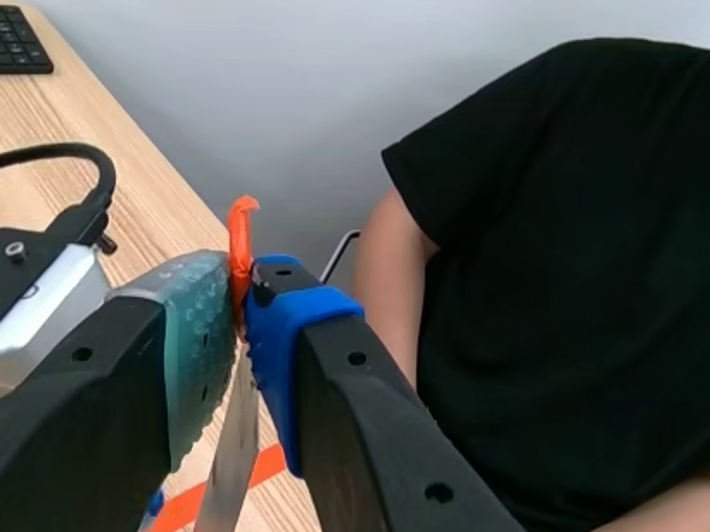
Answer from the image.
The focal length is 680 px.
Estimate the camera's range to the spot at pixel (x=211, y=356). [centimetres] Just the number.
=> 11.9
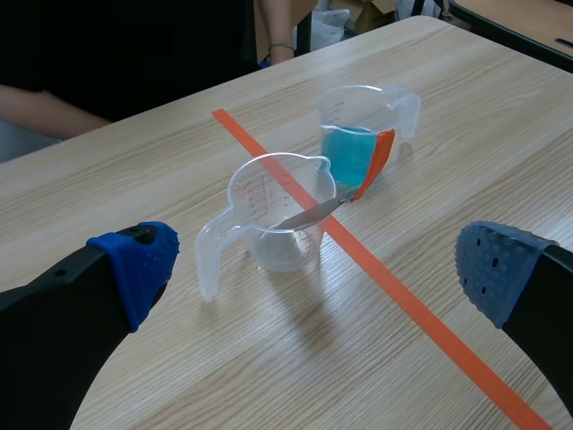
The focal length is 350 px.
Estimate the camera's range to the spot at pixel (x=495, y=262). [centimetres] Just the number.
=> 9.0
